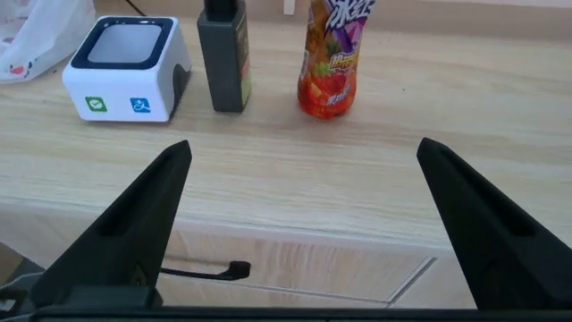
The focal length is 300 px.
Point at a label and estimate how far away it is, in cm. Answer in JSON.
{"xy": [241, 28], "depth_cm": 27.9}
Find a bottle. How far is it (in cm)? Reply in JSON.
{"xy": [336, 16], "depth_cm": 23.5}
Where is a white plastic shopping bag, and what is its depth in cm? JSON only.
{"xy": [46, 26], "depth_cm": 35.9}
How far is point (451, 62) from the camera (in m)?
0.409
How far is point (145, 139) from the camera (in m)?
0.311
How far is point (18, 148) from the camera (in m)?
0.302
